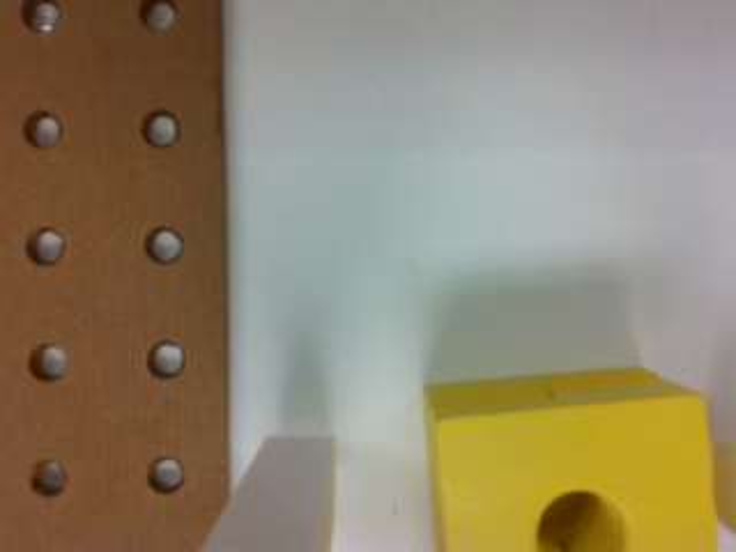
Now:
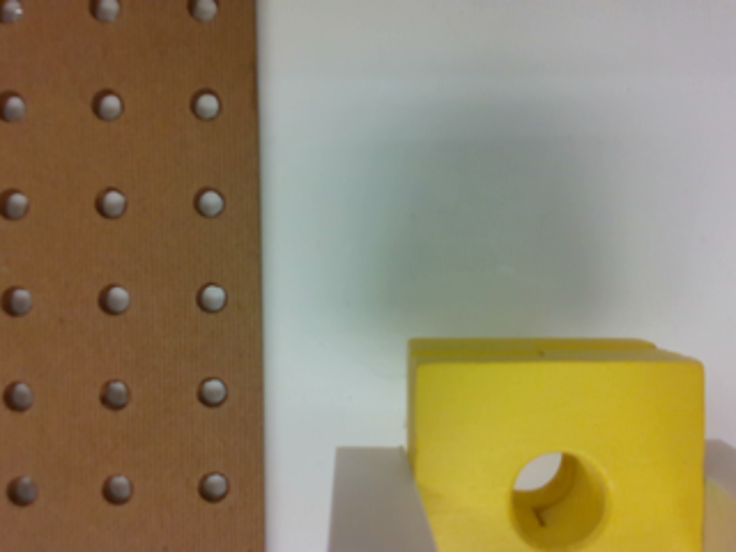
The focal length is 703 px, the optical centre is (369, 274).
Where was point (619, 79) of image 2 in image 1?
[653, 99]
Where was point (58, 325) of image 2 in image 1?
out of view
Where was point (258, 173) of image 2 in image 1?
[223, 210]
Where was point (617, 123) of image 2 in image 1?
[651, 150]
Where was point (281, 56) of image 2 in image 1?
[251, 71]
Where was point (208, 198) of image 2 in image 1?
[162, 240]
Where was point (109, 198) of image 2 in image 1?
[43, 241]
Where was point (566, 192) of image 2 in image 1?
[591, 232]
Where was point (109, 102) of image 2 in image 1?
[45, 126]
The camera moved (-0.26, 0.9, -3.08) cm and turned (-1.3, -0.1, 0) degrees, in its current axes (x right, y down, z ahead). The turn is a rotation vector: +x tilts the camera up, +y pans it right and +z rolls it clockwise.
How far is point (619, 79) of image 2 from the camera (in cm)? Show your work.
Match in image 1: (653, 99)
Lens distortion: small
With the camera's turn undone = (653, 99) rotated by (1.3, 0.1, 0) degrees = (656, 82)
Shift in x = 656 − 619 = 37 px
Pixels from centre = 656 − 369 = 287 px
Depth = (focal length × move right − pixels from centre × move ahead) ÷ shift = (703 × (-0.26) − 287 × (-3.08)) ÷ 37 = (-182.78 − (-883.96)) ÷ 37 = 701.18 ÷ 37 = 19.0 cm
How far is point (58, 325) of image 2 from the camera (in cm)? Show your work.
Match in image 1: out of view, so can't triangulate
Estimated depth ≈ 18.7 cm
